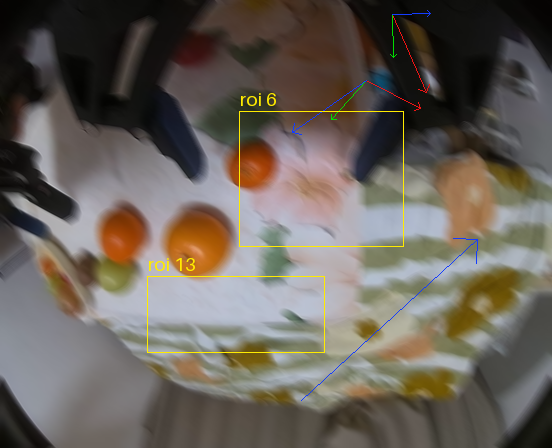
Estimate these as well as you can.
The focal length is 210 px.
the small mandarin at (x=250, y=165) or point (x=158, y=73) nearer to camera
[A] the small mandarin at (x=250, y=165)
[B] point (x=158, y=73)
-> [B]
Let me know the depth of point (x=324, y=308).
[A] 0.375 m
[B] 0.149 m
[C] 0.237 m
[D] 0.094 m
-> [C]
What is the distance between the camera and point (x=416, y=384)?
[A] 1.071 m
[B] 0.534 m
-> [B]
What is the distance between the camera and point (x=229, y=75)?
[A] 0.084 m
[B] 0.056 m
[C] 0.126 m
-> [C]
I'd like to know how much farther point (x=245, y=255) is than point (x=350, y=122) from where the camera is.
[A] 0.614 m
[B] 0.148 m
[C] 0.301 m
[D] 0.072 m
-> [D]
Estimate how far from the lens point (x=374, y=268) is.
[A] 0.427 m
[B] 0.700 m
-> [A]
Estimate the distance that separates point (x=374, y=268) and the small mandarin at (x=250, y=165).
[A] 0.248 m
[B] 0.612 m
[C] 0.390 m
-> [C]
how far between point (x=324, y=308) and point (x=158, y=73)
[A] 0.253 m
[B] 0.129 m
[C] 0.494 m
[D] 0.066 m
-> [A]
